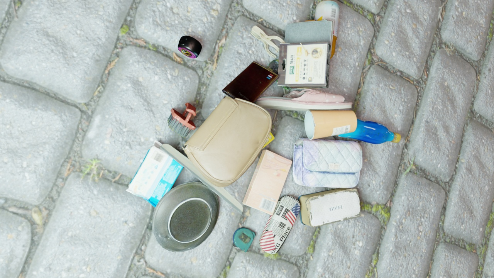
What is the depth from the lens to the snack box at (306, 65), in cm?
92.1
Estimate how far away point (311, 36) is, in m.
0.949
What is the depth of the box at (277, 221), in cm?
95.3
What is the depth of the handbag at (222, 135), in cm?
81.1
